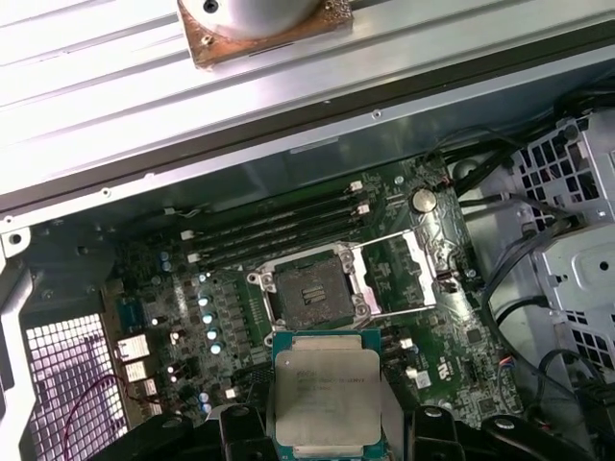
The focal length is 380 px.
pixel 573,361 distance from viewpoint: 33 cm
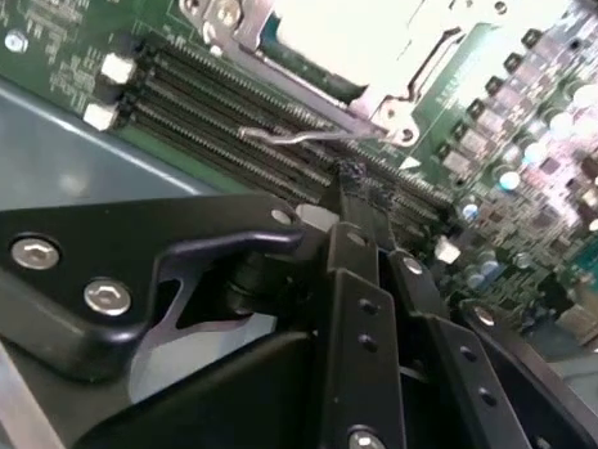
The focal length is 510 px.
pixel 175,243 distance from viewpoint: 9 cm
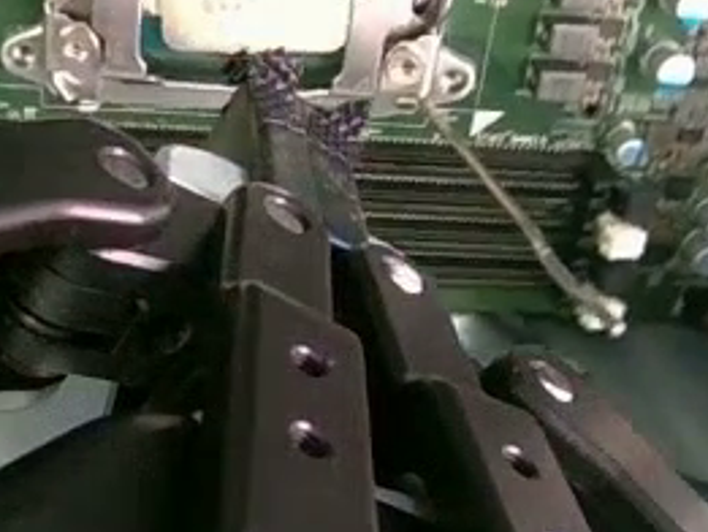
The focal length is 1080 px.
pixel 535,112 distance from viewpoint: 25 cm
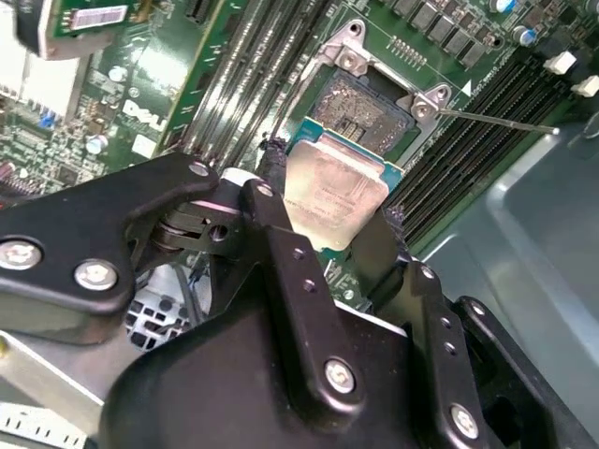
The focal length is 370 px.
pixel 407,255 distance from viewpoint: 13 cm
